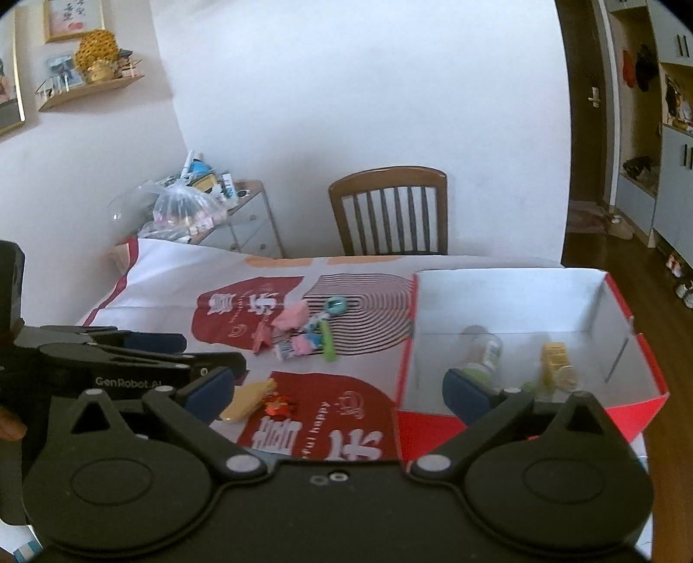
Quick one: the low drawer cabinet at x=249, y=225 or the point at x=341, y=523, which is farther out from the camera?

I think the low drawer cabinet at x=249, y=225.

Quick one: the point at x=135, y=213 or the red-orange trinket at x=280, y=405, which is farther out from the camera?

I think the point at x=135, y=213.

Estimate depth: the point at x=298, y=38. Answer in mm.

Estimated at 907 mm.

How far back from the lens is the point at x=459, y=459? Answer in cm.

Roughly 5.7 cm from the viewpoint.

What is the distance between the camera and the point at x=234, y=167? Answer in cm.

Estimated at 130.5 cm.

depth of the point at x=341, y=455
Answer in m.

Approximately 0.332 m.

